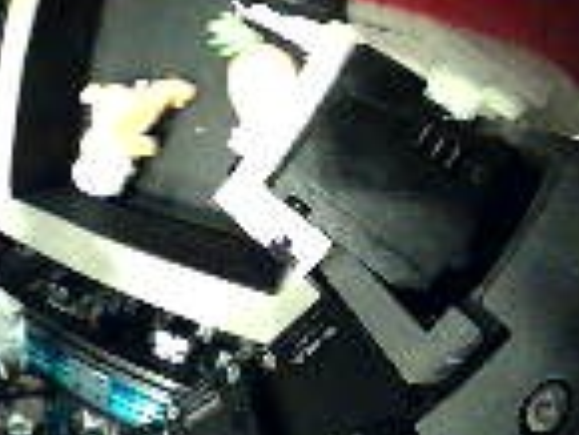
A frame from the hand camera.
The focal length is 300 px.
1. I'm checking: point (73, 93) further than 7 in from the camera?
yep
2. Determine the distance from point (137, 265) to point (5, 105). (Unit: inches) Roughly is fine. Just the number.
17
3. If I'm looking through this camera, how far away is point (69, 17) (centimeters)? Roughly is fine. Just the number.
29
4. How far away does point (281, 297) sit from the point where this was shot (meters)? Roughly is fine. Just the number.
0.45
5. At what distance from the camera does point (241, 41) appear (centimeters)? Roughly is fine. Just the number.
32
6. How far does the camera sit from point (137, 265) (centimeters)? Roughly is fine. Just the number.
45
